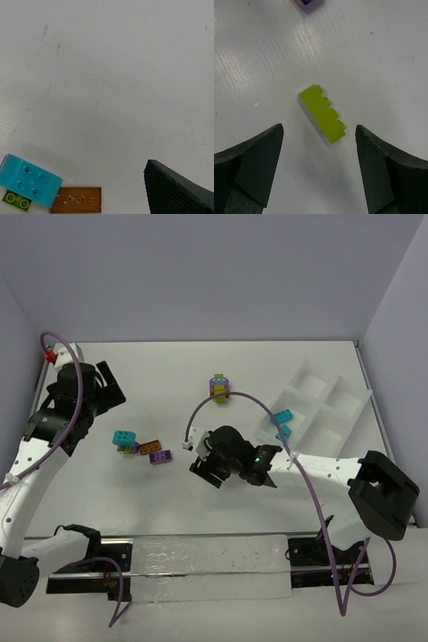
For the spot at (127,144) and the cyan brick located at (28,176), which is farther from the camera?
My answer is the spot at (127,144).
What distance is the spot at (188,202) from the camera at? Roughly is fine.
The spot at (188,202) sits about 10 centimetres away.
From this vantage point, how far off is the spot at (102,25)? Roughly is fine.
That's 44 centimetres.
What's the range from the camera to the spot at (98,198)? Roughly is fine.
39 centimetres from the camera.
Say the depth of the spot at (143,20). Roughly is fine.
Depth: 46 centimetres.
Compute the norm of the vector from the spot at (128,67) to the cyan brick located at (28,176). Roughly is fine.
Best guess: 21 centimetres.
